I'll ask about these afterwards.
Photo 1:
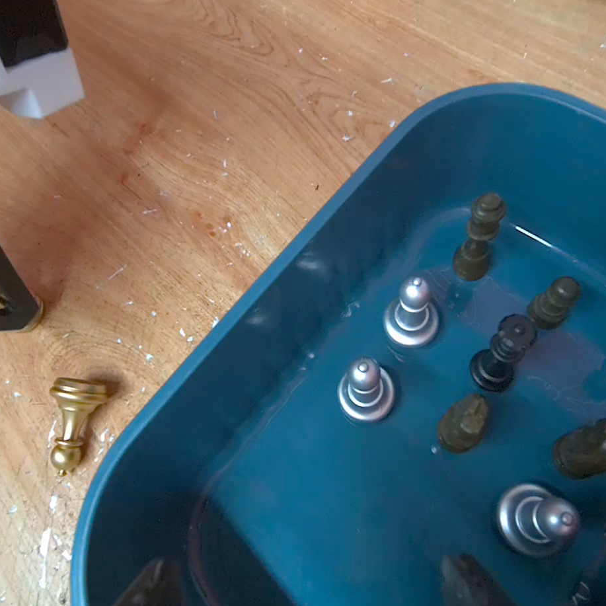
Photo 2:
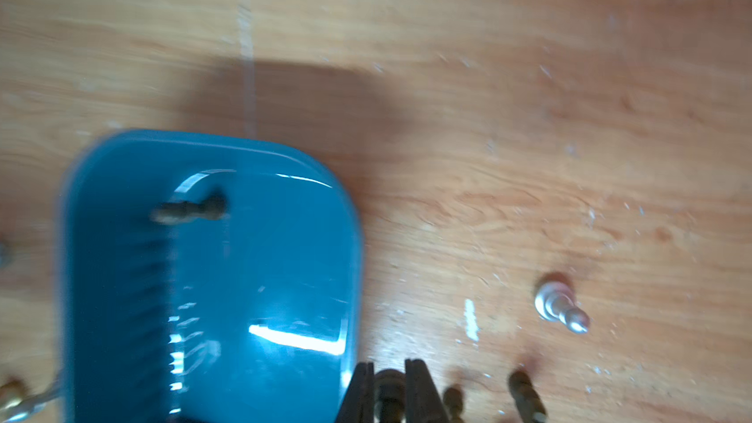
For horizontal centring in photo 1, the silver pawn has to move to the left.
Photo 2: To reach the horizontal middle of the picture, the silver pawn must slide left.
